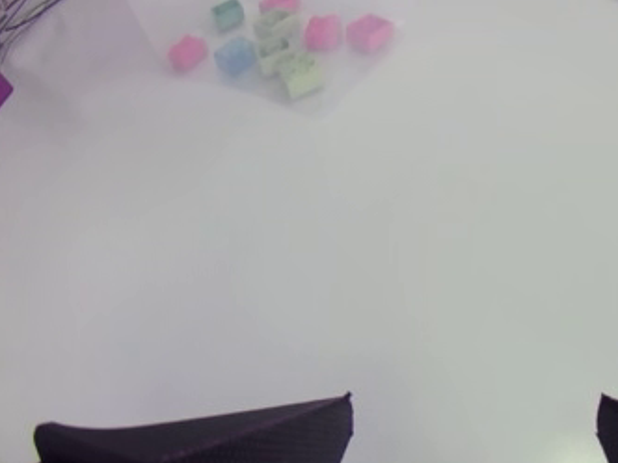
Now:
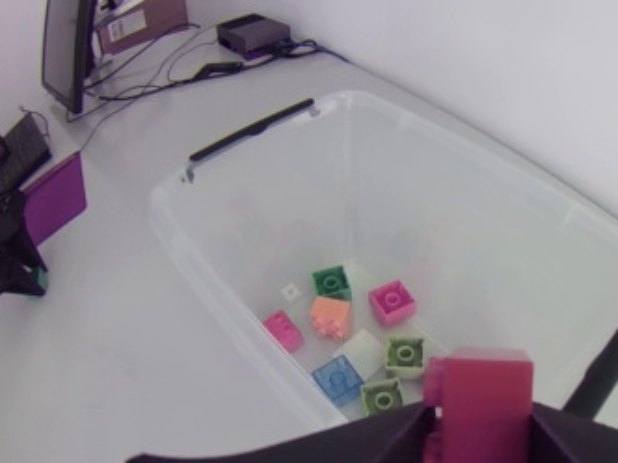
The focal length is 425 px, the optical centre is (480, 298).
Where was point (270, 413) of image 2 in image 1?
[182, 103]
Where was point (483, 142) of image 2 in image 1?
out of view
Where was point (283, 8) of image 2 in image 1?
out of view
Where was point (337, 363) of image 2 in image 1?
[235, 43]
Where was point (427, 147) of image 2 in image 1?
out of view
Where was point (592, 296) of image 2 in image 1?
out of view
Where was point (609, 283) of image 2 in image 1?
out of view
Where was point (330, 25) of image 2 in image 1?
out of view
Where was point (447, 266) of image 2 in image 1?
out of view
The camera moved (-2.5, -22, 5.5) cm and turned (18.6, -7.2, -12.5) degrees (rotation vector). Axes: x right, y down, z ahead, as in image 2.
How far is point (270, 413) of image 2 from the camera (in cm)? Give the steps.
Match in image 1: (182, 103)
Lens distortion: too large to triangulate
Depth ≈ 31.3 cm
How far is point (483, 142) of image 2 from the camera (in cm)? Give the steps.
Match in image 1: out of view, so can't triangulate
Depth ≈ 60.0 cm
